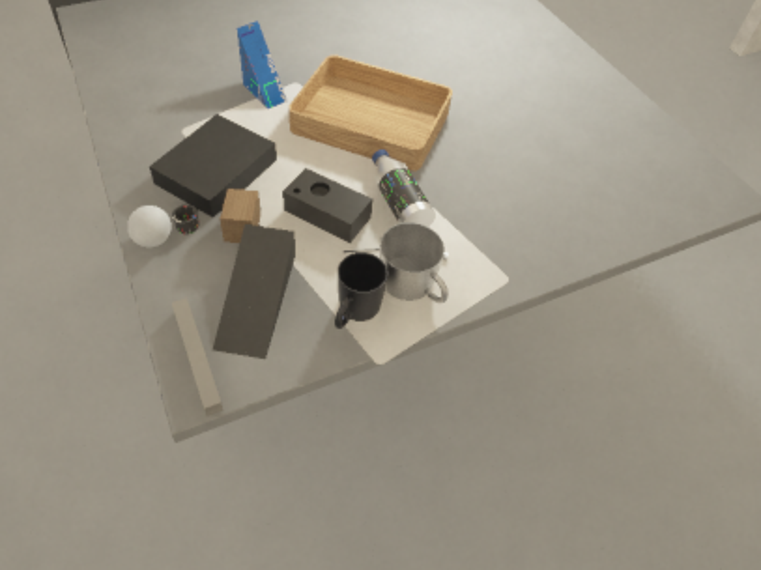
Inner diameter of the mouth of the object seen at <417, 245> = 0.093 m
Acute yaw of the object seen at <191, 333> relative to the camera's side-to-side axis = 65°
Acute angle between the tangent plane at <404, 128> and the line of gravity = 90°
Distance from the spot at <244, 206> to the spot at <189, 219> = 0.115 m
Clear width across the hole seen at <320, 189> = 0.033 m
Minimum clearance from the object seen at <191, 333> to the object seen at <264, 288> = 0.011 m
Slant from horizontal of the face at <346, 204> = 0°
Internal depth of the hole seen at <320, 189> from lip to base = 0.012 m
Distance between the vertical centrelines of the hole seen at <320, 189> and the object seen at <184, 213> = 0.224 m
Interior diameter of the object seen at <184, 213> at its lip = 0.033 m
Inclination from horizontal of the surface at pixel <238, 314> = 17°
